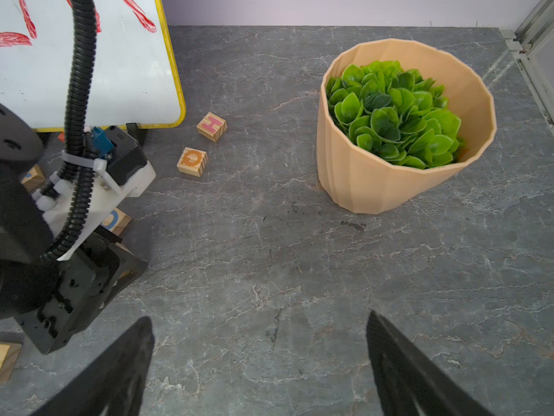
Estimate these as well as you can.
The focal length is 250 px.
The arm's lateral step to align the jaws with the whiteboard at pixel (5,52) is 29.7 centimetres to the left.
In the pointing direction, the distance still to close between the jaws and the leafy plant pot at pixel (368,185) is 13.1 centimetres.
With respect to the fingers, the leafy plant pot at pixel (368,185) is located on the right.
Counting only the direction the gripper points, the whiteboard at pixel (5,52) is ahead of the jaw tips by 25.9 centimetres.
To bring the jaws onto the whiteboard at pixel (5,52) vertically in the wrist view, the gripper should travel 9.5 centimetres up.
